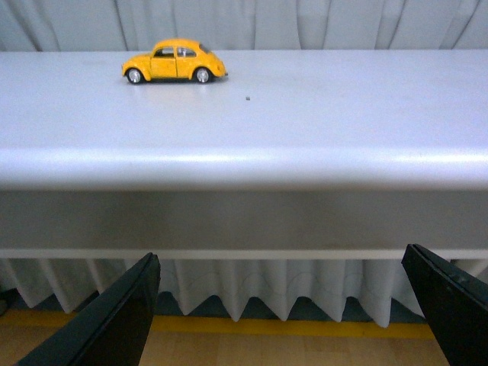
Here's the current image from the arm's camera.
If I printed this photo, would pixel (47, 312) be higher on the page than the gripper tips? No.
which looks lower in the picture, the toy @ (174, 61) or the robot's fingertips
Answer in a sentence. The robot's fingertips are lower in the picture.
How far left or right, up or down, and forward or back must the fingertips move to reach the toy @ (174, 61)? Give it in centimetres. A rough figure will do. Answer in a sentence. The hand-frame displacement from the fingertips to the toy @ (174, 61) is 10 cm to the left, 2 cm up and 32 cm forward.
